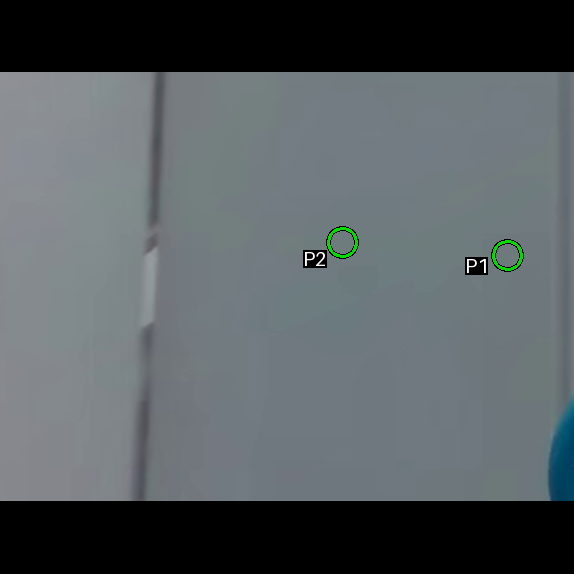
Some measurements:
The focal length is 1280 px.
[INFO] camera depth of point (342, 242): 0.648m.
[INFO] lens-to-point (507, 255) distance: 0.574m.
